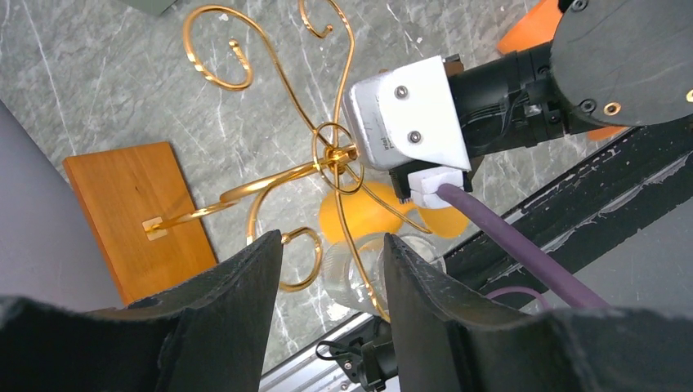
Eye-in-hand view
further back: the black disc at (629, 57) or the white plate at (404, 114) ... white plate
the spot at pixel (578, 247) vs the spot at pixel (250, 367) nearer ... spot at pixel (250, 367)
viewer distance to the spot at pixel (619, 238) (mm) ... 471
front-most of the spot at pixel (387, 149), the spot at pixel (157, 243) ... spot at pixel (387, 149)
farther from camera (the spot at pixel (510, 69) vs the spot at pixel (307, 42)) ... spot at pixel (307, 42)
Euclidean the white plate at (404, 114)–the spot at pixel (307, 42) (mm) ... 359
